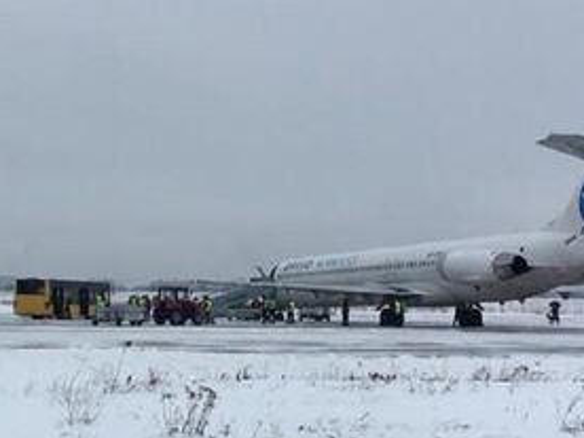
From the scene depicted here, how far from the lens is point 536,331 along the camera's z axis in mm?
47449

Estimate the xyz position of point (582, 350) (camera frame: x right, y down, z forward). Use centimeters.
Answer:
(798, 373, 3096)

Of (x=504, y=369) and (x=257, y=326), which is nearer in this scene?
(x=504, y=369)

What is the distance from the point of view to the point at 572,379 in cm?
1867

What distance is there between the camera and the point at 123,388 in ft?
53.1

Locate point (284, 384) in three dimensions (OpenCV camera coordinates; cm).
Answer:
(-12, 262, 1671)

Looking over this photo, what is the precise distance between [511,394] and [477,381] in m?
2.34

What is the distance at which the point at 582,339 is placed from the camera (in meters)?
39.2

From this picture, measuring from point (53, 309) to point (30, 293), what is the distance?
6.71 feet

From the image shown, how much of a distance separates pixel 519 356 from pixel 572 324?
37477 millimetres

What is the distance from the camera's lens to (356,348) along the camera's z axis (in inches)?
1168

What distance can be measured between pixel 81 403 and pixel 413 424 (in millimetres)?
4279

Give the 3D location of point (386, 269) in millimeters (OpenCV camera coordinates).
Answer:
(4537, 2584, 53576)

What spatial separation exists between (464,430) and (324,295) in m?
43.7

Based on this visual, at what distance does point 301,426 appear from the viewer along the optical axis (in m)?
12.1

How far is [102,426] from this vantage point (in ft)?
39.2

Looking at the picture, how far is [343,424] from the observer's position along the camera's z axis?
12.3 metres

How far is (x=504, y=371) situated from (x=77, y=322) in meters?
38.3

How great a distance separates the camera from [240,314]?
6628 cm
